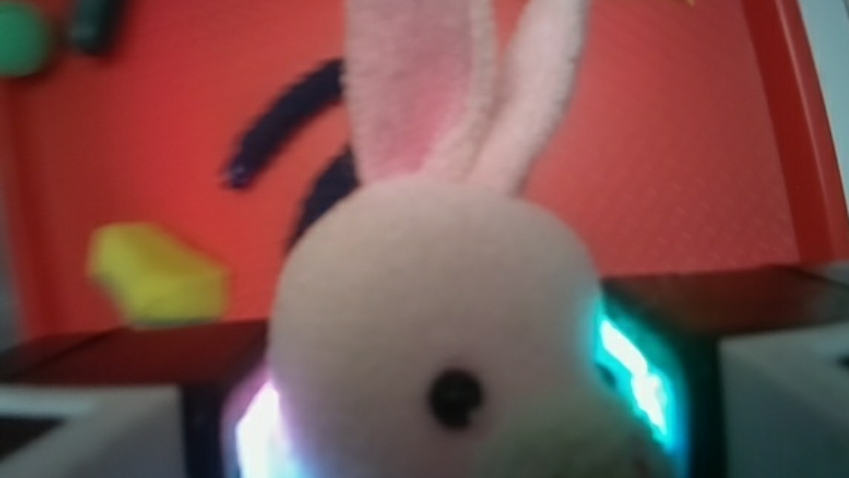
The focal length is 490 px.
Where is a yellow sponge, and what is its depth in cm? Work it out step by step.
Position in the image: (159, 282)
Edge pixels: (88, 273), (229, 273)
Size in pixels = 229 - 88 = 141 px
Physical size ~ 6.5 cm
Depth = focal length * physical size / size in pixels = 490 * 6.5 / 141 = 22.6 cm
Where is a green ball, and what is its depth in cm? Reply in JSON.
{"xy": [24, 30], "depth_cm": 22.9}
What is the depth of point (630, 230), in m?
0.226
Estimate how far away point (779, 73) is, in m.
0.213
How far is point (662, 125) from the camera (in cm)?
22.5
